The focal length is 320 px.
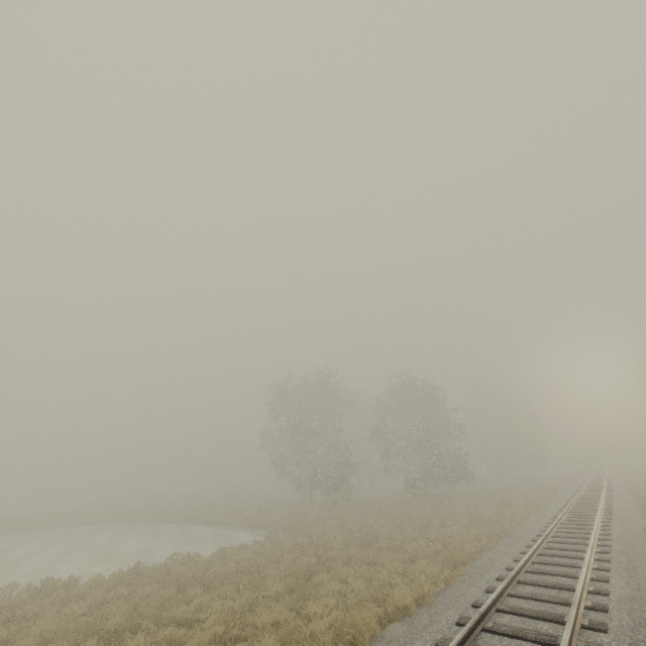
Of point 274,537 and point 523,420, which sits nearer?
point 274,537

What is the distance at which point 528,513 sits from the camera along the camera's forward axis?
20188 millimetres

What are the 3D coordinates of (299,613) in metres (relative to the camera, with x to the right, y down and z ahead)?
(-0.67, 8.18, 9.10)

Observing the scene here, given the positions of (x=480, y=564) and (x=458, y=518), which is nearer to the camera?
(x=480, y=564)

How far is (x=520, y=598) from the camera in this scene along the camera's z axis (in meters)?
7.85

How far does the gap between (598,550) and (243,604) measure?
11.8m

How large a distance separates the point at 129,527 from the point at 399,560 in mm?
27861

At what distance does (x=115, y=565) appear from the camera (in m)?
17.0

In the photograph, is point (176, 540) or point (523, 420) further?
point (523, 420)

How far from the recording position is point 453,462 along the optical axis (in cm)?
3225

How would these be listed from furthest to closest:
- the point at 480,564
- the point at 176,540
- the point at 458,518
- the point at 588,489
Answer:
the point at 588,489
the point at 176,540
the point at 458,518
the point at 480,564

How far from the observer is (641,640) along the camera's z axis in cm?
604

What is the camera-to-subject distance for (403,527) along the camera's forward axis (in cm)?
1903

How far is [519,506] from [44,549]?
34274 mm

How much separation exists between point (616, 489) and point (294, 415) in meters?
30.5

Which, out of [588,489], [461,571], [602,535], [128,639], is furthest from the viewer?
[588,489]

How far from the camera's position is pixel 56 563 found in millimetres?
18500
